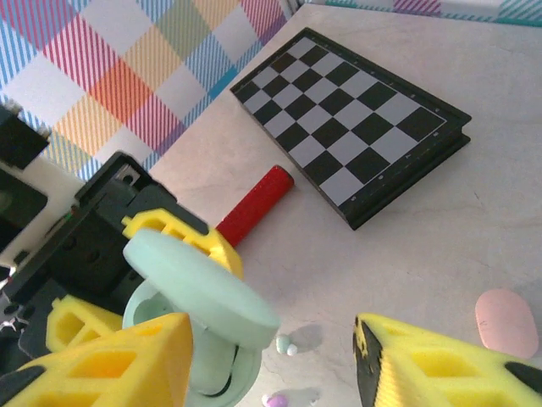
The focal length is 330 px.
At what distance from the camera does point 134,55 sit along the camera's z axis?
611mm

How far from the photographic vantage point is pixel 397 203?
0.40 meters

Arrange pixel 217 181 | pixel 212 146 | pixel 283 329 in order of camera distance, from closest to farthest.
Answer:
pixel 283 329
pixel 217 181
pixel 212 146

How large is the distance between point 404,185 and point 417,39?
0.28 m

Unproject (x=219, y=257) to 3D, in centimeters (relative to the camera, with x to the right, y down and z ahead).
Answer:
(-2.0, 2.3, 14.3)

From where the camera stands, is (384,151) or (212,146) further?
(212,146)

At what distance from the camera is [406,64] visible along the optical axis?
0.51 metres

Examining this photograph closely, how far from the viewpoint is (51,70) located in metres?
0.54

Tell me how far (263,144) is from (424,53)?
0.28 metres

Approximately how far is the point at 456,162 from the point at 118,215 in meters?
0.38

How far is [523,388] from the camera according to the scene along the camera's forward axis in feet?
0.18

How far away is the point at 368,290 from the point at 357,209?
0.298ft

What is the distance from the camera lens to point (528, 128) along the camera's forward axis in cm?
37.7

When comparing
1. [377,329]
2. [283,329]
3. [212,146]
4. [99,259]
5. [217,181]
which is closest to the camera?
[377,329]

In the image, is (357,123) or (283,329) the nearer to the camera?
(283,329)

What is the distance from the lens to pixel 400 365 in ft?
0.21

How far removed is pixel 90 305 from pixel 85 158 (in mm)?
580

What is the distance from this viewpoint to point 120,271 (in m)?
0.17

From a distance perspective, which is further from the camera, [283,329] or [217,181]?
[217,181]

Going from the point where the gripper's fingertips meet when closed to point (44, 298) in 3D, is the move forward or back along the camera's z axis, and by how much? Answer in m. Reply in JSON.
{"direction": "forward", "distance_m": 0.055}

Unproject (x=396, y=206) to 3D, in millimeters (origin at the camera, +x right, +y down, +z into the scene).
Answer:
(157, 2, 403)

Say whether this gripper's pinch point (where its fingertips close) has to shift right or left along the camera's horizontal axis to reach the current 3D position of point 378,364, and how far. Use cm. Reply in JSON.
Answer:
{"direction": "right", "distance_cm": 2.3}

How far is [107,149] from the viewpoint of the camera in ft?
2.16

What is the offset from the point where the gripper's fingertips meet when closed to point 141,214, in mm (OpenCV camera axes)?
(-62, -30, 68)

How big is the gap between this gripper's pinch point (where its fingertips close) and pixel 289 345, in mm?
305

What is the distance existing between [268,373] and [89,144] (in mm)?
526

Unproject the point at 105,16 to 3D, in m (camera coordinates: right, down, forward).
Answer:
(-0.272, -0.317, 0.556)
